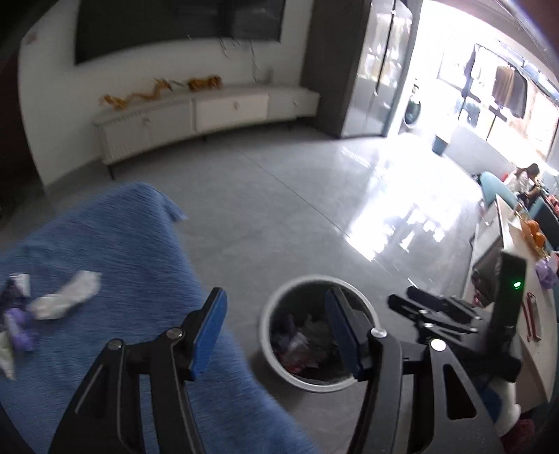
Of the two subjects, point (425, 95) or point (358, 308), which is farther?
point (425, 95)

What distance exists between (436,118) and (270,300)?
3.788 metres

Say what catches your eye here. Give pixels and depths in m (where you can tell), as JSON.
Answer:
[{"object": "dark screen", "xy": [174, 24]}, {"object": "round white-rimmed bin", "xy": [269, 349], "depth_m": 0.346}, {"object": "floor", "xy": [401, 195], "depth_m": 1.328}, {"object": "crumpled white tissue", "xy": [66, 295]}, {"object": "blue-covered table", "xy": [122, 244], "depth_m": 0.218}, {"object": "person", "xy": [524, 178]}]

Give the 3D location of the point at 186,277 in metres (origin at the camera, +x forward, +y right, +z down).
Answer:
(0.210, -0.096, 0.044)

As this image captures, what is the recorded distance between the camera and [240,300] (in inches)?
26.94

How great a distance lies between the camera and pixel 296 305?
0.497 m

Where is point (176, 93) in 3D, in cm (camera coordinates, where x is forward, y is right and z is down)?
(111.0, -67.8, -96.5)

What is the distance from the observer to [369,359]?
64mm

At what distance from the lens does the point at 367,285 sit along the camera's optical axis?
2.570 ft

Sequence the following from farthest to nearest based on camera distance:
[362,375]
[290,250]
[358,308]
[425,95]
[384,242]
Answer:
[425,95] → [384,242] → [290,250] → [358,308] → [362,375]

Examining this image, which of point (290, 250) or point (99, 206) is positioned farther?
point (290, 250)

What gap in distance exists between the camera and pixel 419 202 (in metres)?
1.317

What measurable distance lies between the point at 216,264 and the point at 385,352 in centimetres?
75.7

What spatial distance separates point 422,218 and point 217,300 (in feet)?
4.849

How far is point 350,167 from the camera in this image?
1.472 m

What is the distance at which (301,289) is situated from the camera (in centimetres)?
46.4

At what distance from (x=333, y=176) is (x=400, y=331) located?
3.315ft

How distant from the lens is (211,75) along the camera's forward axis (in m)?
1.236
